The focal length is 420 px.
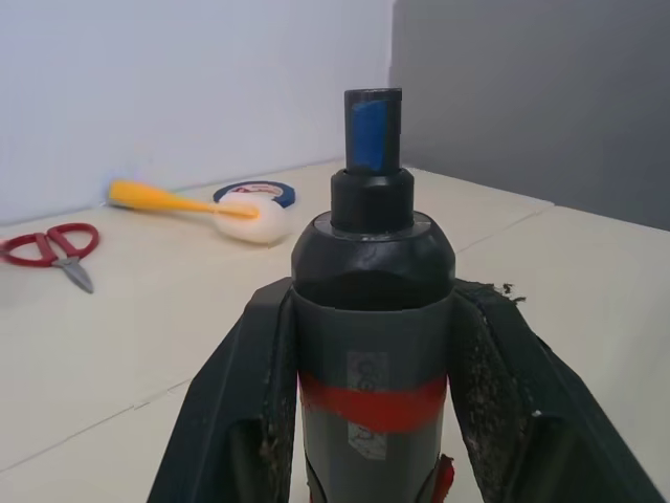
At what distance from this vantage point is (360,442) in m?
0.083

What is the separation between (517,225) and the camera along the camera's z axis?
512mm

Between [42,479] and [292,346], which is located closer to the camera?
[292,346]

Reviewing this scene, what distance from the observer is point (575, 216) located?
0.556 meters

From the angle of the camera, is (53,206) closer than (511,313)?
No

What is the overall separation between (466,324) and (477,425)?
1.8 cm

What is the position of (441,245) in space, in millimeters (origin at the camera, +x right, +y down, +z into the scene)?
(20, -2, 79)

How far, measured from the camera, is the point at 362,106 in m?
0.072

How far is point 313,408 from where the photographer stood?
0.088 meters

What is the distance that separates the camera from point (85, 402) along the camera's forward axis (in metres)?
0.247

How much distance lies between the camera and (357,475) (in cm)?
8.6

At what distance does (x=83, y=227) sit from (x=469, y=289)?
0.522 m

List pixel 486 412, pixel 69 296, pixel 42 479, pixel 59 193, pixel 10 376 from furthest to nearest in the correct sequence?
pixel 59 193
pixel 69 296
pixel 10 376
pixel 42 479
pixel 486 412

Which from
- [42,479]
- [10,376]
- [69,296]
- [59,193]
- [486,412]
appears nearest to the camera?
[486,412]

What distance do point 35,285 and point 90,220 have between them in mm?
167

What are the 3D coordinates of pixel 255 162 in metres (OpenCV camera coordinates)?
(-0.136, -0.155, 0.707)

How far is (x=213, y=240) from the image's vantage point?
0.460m

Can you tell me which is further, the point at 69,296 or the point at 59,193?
the point at 59,193

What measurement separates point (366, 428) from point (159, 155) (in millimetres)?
602

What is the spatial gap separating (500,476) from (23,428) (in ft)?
0.883

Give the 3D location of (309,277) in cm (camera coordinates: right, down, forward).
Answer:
(-0.5, 0.4, 7.9)

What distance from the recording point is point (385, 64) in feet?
2.703
